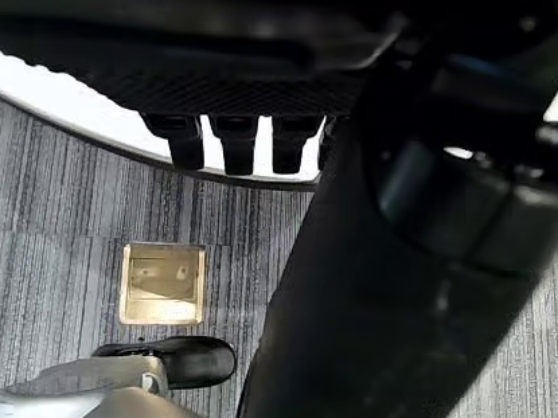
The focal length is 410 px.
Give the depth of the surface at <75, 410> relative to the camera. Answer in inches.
10 inches
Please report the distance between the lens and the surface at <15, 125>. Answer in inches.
25 inches
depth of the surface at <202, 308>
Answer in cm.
62 centimetres
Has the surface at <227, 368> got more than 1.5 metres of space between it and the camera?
no
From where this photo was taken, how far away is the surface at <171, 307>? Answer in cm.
62 centimetres
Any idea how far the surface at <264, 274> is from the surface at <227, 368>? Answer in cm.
15 centimetres
